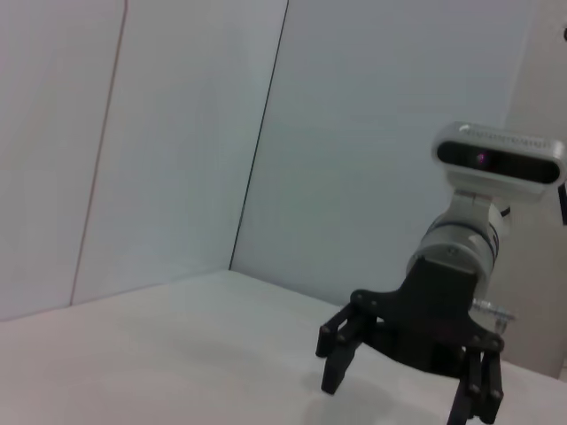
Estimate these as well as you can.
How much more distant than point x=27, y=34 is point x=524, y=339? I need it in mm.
~614 millimeters.
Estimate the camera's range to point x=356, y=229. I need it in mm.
~922 millimeters.
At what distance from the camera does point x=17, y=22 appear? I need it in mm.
~470 millimeters.
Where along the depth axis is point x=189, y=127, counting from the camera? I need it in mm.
~757 millimeters.
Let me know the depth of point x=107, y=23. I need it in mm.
~568 millimeters.
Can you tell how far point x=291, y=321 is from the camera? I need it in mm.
~776 millimeters.
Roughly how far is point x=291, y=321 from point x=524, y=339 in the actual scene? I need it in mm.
~582 millimeters.
